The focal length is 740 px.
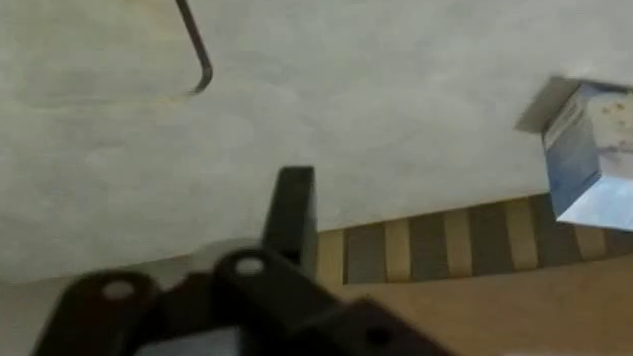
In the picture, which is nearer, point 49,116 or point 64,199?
point 49,116

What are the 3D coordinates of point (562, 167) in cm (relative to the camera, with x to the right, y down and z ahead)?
(18.7, -0.8, 55.0)

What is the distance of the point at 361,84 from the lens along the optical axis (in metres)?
0.554

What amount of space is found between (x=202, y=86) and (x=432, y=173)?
226 mm

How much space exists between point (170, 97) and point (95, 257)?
33.3cm

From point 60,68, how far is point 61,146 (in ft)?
0.362

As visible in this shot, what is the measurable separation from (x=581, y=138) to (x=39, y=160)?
45.3cm

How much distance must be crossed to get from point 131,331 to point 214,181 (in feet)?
1.941

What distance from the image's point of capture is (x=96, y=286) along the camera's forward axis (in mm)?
111

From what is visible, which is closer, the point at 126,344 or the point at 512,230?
the point at 126,344

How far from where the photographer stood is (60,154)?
0.657m

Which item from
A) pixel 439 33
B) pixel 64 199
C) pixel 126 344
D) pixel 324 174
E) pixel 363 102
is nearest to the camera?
pixel 126 344

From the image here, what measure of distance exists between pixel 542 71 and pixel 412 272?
0.894 ft

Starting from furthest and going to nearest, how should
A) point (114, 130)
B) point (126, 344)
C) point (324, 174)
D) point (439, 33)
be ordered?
point (324, 174)
point (114, 130)
point (439, 33)
point (126, 344)

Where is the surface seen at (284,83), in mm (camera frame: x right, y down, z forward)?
(-24, -71, 558)

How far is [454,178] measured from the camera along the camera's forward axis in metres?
0.674

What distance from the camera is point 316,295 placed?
109mm

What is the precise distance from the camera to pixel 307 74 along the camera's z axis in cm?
54.7

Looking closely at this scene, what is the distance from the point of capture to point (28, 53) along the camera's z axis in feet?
1.776

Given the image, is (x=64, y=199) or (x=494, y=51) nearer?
(x=494, y=51)

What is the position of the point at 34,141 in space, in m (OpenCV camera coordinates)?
(-0.232, -0.032, 0.642)

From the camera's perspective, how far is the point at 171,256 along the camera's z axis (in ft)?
2.761

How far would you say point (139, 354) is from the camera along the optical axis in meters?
0.105
